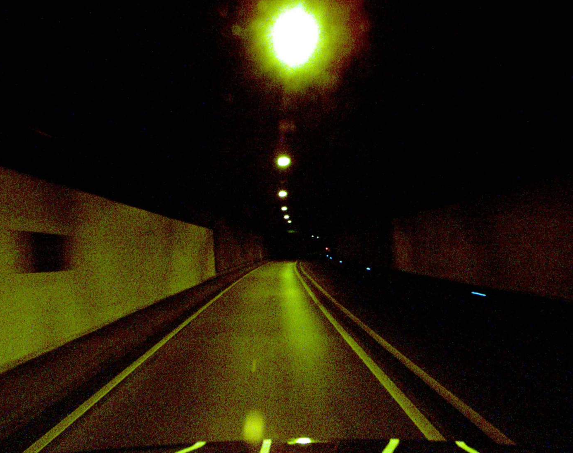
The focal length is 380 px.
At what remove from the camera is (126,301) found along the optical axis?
8.29m

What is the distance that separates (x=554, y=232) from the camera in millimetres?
8534

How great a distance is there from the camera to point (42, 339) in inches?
204

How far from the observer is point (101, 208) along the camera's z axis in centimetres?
755

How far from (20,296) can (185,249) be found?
30.5 ft

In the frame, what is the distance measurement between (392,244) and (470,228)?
8295mm

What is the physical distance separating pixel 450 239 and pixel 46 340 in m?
12.4

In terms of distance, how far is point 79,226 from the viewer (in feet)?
21.6

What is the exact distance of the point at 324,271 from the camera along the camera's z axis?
2520 centimetres

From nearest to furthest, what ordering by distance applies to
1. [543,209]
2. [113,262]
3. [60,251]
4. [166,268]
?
[60,251]
[113,262]
[543,209]
[166,268]

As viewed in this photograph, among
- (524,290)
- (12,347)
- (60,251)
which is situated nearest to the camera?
(12,347)

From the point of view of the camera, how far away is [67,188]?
6.32 m

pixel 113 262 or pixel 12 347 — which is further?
pixel 113 262

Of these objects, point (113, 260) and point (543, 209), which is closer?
point (113, 260)

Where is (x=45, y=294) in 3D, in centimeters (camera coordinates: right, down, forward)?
(-360, 102, 535)

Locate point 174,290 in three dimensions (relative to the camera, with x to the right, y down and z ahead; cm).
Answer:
(-380, 216, 1225)

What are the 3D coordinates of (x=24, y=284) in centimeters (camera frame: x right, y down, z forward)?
(-362, 80, 494)

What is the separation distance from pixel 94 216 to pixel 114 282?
1.49 meters

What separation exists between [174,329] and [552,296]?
329 inches

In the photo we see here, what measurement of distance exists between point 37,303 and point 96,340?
1716 mm

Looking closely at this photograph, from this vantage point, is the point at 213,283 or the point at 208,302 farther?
the point at 213,283

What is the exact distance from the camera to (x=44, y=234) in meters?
5.52

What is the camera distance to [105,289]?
24.0 ft
